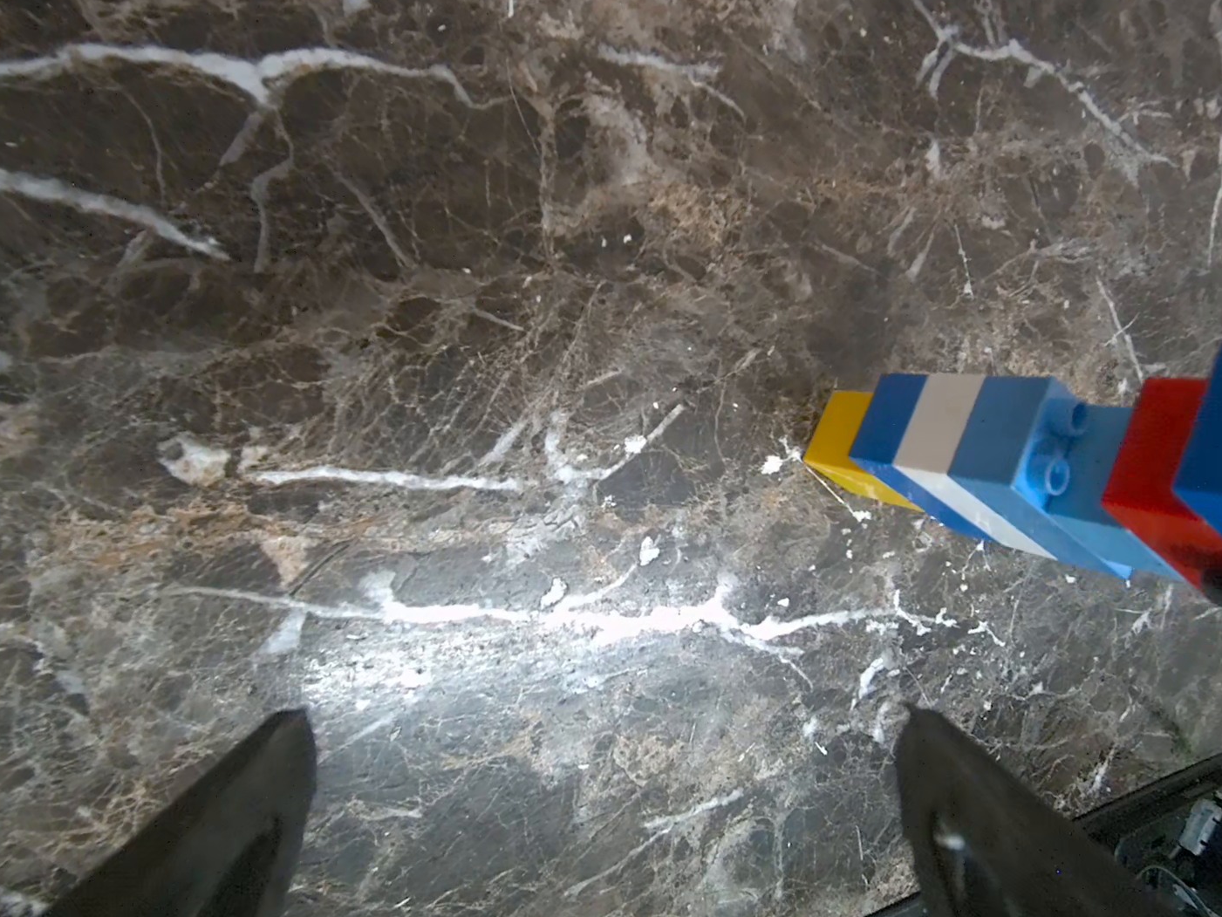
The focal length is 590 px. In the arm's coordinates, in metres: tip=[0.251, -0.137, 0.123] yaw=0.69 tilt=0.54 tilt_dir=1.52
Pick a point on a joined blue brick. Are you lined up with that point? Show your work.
Joined blue brick: pixel (893, 401)
Where the gripper would land: (479, 548)
Offset right in the image: about 0.133 m
Offset up in the image: about 0.047 m
Image right, in the arm's axes = (cos(yaw), sin(yaw)) = (cos(0.69), sin(0.69)) = (0.771, 0.637)
Image up, in the arm's axes = (-sin(yaw), cos(yaw)) = (-0.637, 0.771)
Move = offset right * image right + offset up * image up = 0.133 * (0.771, 0.637) + 0.047 * (-0.637, 0.771) = (0.073, 0.121) m
New position = tip + move = (0.251, -0.137) + (0.073, 0.121) = (0.324, -0.016) m
Distance to move = sqrt(0.073^2 + 0.121^2) = 0.141 m
Lined up (within 0.02 m)? 0.141 >= 0.02, so no
